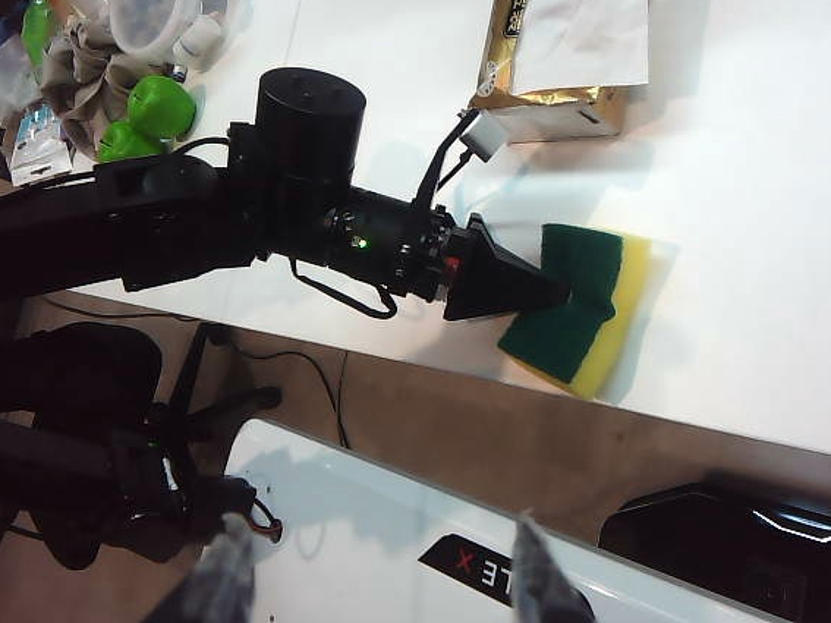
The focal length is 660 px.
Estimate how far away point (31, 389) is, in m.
1.571
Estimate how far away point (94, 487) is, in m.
0.490
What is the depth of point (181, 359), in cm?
221.7
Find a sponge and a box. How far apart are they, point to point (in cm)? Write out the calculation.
Sponge: pixel (569, 343), depth ≈ 40.8 cm
Box: pixel (560, 113), depth ≈ 43.4 cm
Offset in the image plane ≈ 14.7 cm
Depth offset = 43.4 − 40.8 = 2.6 cm
Total distance = √(offset in the image plane² + depth offset²) = √(14.7² + 2.6²) = 14.9 cm
